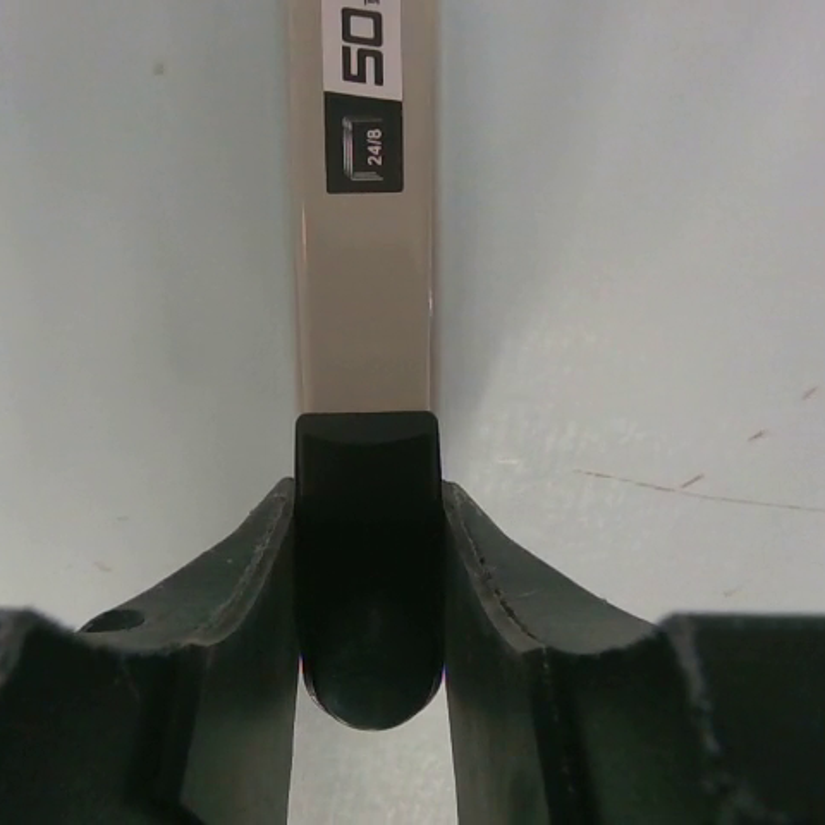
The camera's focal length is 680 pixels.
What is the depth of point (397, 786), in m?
0.213
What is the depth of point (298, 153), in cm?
11.7
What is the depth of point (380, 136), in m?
0.118
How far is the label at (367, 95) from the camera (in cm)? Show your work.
Real size: about 1.4 cm
Opposite edges: (323, 97), (400, 95)
Size in pixels = sqrt((400 - 323)^2 + (97 - 95)^2) = 77 px
Distance from the camera = focal length * real size / size in pixels = 680 * 1.4 / 77 = 12.4 cm
